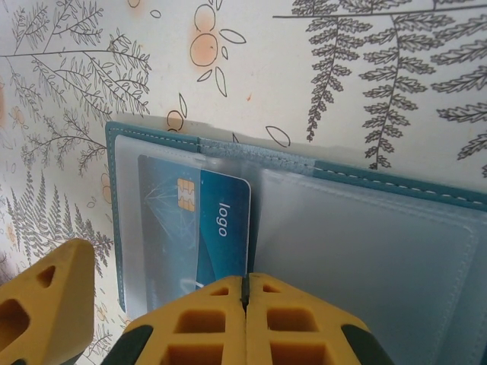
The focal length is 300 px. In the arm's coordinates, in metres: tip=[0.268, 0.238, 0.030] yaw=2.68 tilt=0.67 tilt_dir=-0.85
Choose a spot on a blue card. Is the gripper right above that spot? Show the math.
Blue card: pixel (221, 220)
Going straight down, the gripper lands at: (266, 275)
Error right in the picture ≈ -0.017 m
Error up in the picture ≈ 0.017 m
Picture right, in the arm's axes = (cos(yaw), sin(yaw)) = (cos(2.68), sin(2.68)) = (-0.895, 0.445)
Picture up, in the arm's axes = (-sin(yaw), cos(yaw)) = (-0.445, -0.895)
Move = error right × picture right + error up × picture up = -0.017 × (-0.895, 0.445) + 0.017 × (-0.445, -0.895) = (0.008, -0.023) m
Target = tip + move = (0.268, 0.238) + (0.008, -0.023) = (0.276, 0.215) m
Length of the move = √(0.008² + (-0.023)²) = 0.024 m
Lined up (within 0.02 m)? 0.024 ≥ 0.02, so no
